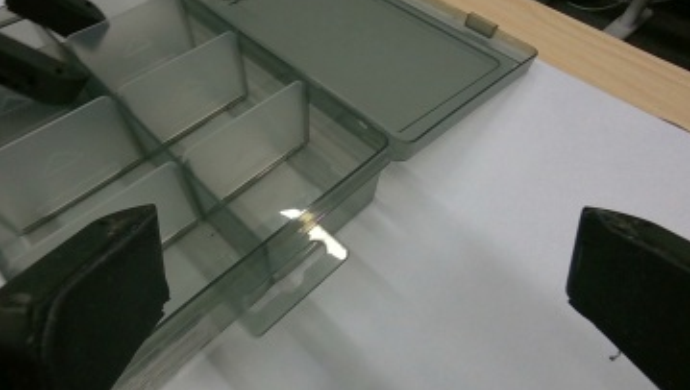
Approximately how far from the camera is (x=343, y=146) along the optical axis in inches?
7.45

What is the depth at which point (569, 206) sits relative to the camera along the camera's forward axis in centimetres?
20.0

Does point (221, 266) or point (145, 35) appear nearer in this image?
point (221, 266)

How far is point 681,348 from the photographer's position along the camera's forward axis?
6.9 cm

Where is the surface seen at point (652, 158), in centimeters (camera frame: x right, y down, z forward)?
(15.8, -1.9, 21.9)

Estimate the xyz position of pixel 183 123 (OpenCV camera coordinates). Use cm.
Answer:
(-8.2, -3.6, 20.8)

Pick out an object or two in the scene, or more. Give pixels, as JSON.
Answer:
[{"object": "clear organiser box", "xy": [308, 223]}]

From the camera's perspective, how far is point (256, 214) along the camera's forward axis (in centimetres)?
18.9

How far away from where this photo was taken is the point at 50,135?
159 millimetres

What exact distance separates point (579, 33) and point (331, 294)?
0.287m

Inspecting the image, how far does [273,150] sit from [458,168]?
0.091 metres

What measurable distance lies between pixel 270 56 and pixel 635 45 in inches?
62.31

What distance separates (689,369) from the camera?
68 mm

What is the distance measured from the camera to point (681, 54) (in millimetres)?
1350

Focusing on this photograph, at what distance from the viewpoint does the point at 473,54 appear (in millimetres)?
259

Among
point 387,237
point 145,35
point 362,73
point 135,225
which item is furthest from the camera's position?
point 362,73

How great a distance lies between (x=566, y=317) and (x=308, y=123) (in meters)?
0.138

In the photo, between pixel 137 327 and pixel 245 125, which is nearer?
pixel 137 327
